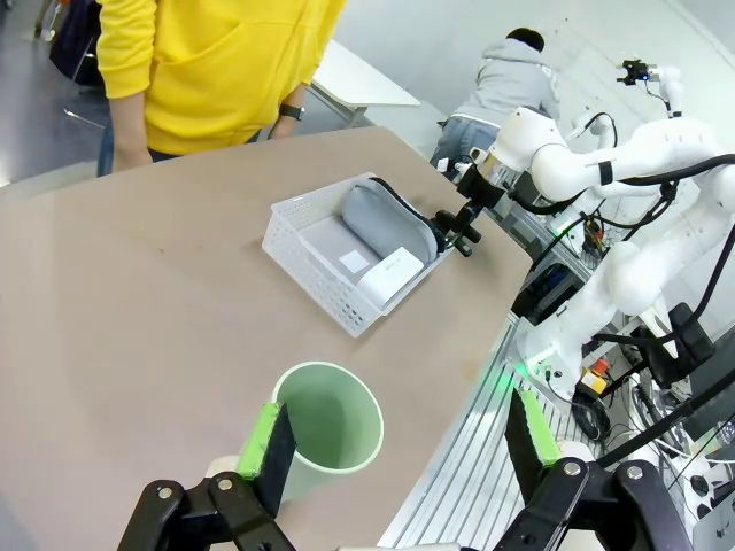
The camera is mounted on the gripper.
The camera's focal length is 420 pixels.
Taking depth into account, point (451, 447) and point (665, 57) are 3.228 metres apart.
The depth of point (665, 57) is 2.210 metres.
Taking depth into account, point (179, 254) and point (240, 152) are 0.304 metres apart.
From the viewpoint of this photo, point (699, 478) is 0.896 metres away.
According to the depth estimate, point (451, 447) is 0.712 metres from the camera.
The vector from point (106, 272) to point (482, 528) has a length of 0.701 metres.
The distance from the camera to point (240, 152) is 0.729 metres.
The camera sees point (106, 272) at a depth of 0.428 metres.
